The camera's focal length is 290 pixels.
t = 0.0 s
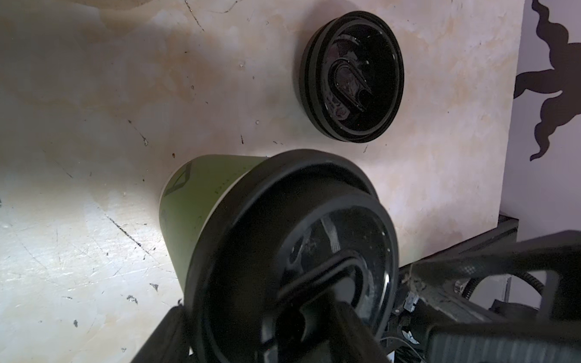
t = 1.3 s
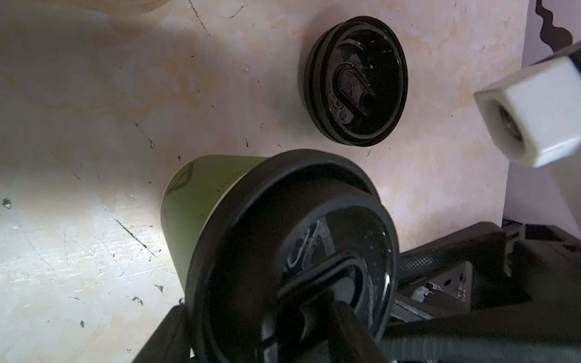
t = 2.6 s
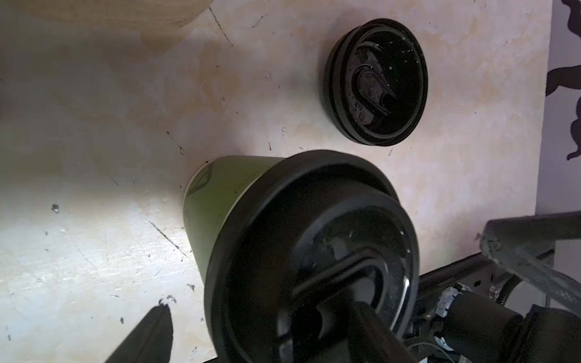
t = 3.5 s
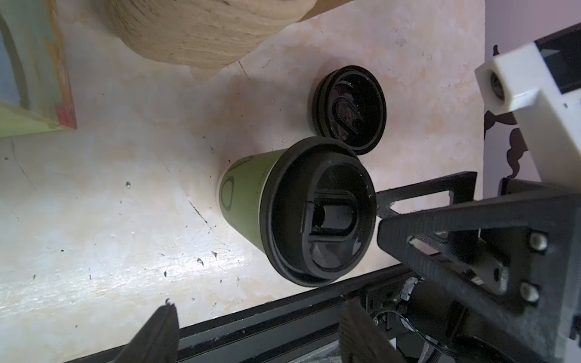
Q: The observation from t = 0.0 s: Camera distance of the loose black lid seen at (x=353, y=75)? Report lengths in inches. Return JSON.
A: {"estimate_in": 9.5}
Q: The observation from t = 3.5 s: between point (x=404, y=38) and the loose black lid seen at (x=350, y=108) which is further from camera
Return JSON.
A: {"estimate": "point (x=404, y=38)"}
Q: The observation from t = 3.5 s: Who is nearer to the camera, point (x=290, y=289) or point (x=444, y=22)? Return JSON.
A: {"estimate": "point (x=290, y=289)"}
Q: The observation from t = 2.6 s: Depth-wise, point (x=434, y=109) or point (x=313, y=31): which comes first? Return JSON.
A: {"estimate": "point (x=313, y=31)"}
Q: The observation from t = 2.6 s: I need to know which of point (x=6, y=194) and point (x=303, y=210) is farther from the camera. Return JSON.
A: {"estimate": "point (x=6, y=194)"}
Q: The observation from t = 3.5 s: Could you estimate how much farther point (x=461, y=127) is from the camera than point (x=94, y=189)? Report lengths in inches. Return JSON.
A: {"estimate_in": 13.4}
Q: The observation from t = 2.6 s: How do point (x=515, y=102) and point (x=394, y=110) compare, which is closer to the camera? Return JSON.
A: {"estimate": "point (x=394, y=110)"}
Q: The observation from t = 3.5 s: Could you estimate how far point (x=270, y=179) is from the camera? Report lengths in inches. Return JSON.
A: {"estimate_in": 6.8}
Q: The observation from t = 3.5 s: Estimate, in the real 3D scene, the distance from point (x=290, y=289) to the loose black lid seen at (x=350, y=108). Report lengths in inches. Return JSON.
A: {"estimate_in": 7.9}
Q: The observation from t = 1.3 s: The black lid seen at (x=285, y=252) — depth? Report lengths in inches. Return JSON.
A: {"estimate_in": 3.3}
